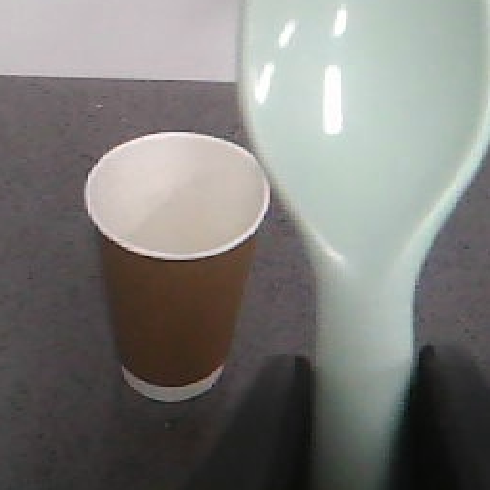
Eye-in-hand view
Prompt: how far away is the cup near 177,200 from the glossy mint spoon near 372,35
Response: Estimated: 39.0 cm.

Prompt: the cup near 177,200, width
Response: It measures about 7.2 cm.

Prompt: Need the closer of the cup near 177,200 and the glossy mint spoon near 372,35 to the camera.
Response: The glossy mint spoon.

Prompt: Determine the length of the cup near 177,200.
Response: 13.8 cm or so.

